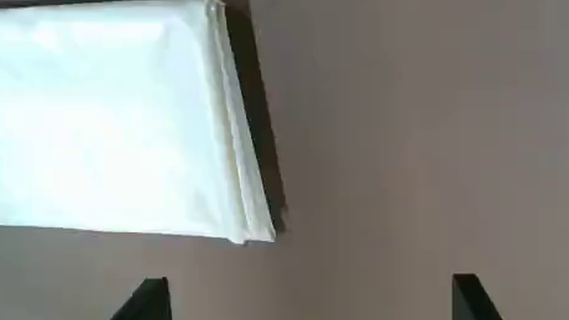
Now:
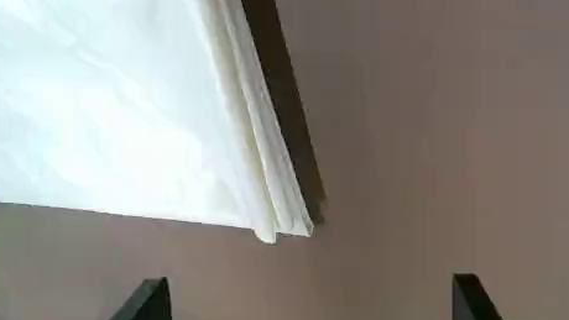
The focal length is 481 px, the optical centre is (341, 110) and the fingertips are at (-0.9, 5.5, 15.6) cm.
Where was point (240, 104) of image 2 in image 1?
[226, 130]
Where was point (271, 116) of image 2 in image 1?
[248, 140]
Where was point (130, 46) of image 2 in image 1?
[136, 80]
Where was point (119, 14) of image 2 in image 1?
[129, 53]
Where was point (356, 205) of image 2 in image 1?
[313, 214]
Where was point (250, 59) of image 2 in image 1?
[236, 93]
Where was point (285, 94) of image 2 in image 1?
[259, 122]
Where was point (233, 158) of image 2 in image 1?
[215, 176]
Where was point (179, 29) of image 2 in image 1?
[182, 65]
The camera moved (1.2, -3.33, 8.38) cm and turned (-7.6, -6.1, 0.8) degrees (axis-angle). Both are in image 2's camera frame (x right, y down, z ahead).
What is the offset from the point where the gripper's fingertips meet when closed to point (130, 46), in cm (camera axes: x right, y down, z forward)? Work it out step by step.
Same point in image 1: (136, 80)
Lens distortion: small
With the camera's turn undone = (136, 80) rotated by (7.6, 6.1, -0.8) degrees = (191, 20)
Parallax in x = 191 - 130 = 61 px
Pixels from centre = 191 - 341 = -150 px
Depth = (focal length * move right - pixels from centre * move ahead) / parallax = (481 * 1.2 - (-150) * 8.38) / 61 = (577.2 - (-1257)) / 61 = 1834.2 / 61 = 30.1 cm
Right of the camera: about -13.4 cm
Down from the camera: about -4.1 cm
Offset = (right, down, depth) - fingertips = (-13.4, -4.1, 30.1) - (-0.9, 5.5, 15.6) = (-12.5, -9.6, 14.5) cm
Is that point where the fingertips would close? no
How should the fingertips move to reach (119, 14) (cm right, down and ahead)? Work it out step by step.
Same point in image 1: (129, 53)
Lens distortion: small
With the camera's turn undone = (129, 53) rotated by (7.6, 6.1, -0.8) degrees = (182, -7)
Parallax in x = 182 - 119 = 63 px
Pixels from centre = 182 - 341 = -159 px
Depth = (focal length * move right - pixels from centre * move ahead) / parallax = (481 * 1.2 - (-159) * 8.38) / 63 = (577.2 - (-1332.42)) / 63 = 1909.62 / 63 = 30.3 cm
Right of the camera: about -14.1 cm
Down from the camera: about -6.2 cm
Offset = (right, down, depth) - fingertips = (-14.1, -6.2, 30.3) - (-0.9, 5.5, 15.6) = (-13.2, -11.7, 14.7) cm
Is that point where the fingertips would close? no
